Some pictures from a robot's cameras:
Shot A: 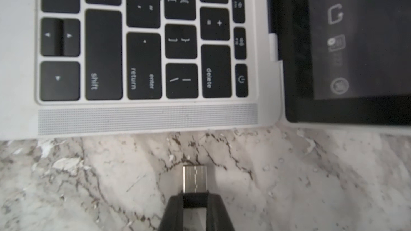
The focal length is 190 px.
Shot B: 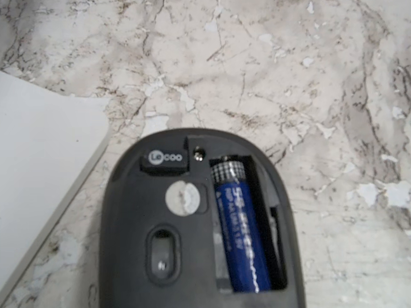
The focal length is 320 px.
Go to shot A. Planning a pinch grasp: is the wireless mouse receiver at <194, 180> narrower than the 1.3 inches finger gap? yes
